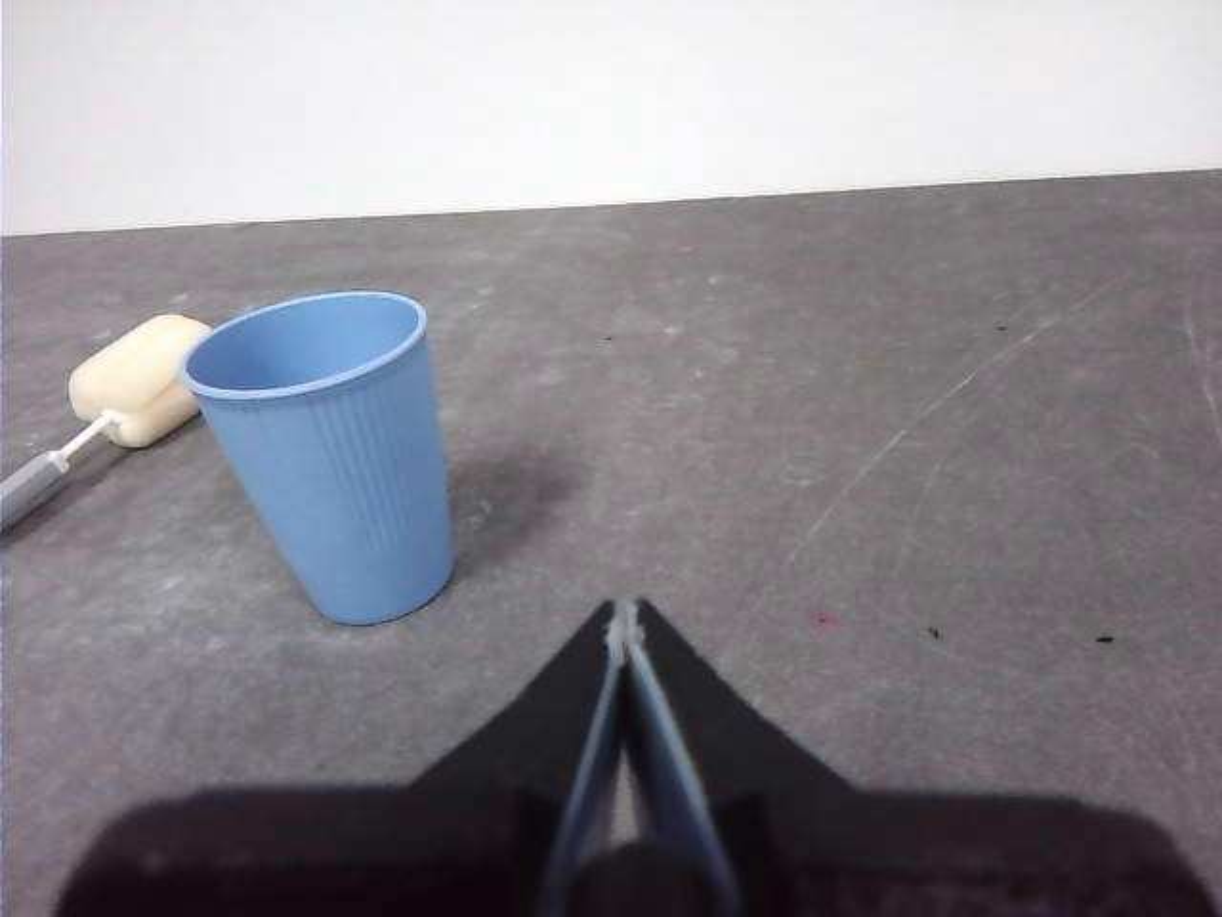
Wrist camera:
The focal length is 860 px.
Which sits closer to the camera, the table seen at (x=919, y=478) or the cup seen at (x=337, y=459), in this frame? The cup
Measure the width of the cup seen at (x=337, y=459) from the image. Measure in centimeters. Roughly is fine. 7 centimeters
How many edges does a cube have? A cube has twelve edges.
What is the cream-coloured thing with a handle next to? The blue cup.
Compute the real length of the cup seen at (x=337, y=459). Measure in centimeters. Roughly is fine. 12 centimeters
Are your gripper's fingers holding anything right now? No, they're empty.
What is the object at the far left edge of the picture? It's a tool with a grey handle and a cream-coloured, sponge-like head.
